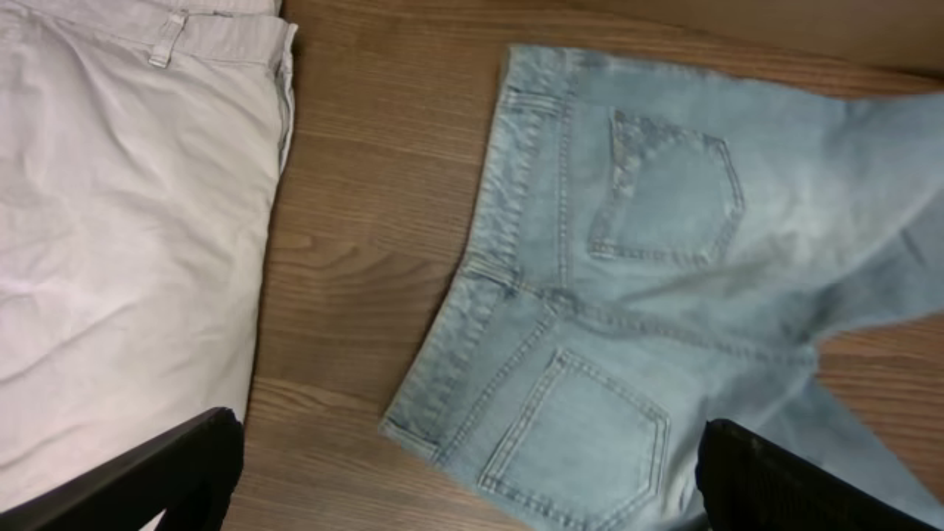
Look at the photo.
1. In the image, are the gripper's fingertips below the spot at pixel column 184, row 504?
no
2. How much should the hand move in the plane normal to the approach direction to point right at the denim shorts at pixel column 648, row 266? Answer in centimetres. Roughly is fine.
right 15 and down 11
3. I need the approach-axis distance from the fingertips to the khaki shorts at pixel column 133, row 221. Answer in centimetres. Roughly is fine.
26
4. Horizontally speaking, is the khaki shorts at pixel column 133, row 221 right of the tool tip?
no
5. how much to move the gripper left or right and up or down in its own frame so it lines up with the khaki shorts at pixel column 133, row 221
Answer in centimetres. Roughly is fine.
left 25 and down 5
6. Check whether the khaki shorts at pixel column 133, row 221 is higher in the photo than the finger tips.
yes
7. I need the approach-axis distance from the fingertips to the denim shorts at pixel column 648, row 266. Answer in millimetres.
304
